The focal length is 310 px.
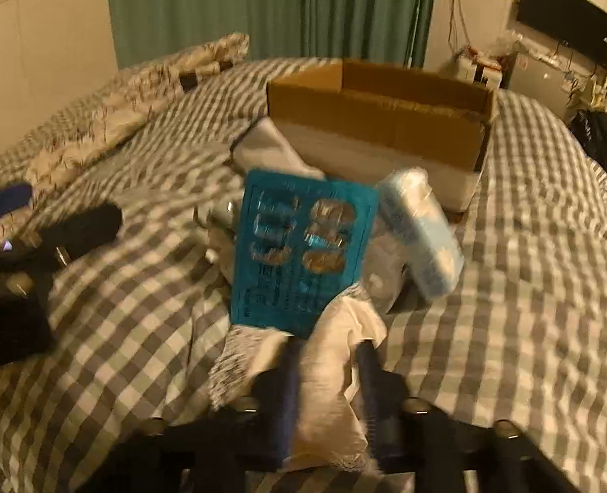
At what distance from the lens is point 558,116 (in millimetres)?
1230

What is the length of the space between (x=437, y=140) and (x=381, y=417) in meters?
0.222

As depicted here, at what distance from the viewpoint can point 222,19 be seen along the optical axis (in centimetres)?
117.1

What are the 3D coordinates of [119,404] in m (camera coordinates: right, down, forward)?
(-0.091, 0.073, 0.113)

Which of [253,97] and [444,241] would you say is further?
[253,97]

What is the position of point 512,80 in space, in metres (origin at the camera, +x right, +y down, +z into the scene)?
(1.154, -0.984, 1.252)

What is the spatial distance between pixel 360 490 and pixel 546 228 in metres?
0.263

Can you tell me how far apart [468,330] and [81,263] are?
0.769ft

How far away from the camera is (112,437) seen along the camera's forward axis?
102mm

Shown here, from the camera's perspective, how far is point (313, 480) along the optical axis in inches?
3.88

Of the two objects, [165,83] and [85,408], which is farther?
[165,83]

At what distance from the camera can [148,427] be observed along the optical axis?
0.065 meters

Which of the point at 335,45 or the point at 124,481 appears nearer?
the point at 124,481

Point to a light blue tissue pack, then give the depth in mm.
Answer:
[422,238], 155 mm

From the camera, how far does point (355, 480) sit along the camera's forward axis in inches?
3.69

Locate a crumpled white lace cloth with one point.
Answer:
(330, 381)

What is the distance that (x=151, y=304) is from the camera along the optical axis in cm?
15.9

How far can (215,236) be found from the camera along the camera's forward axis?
17.7 cm

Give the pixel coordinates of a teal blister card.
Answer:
(302, 253)

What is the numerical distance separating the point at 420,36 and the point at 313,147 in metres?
2.097
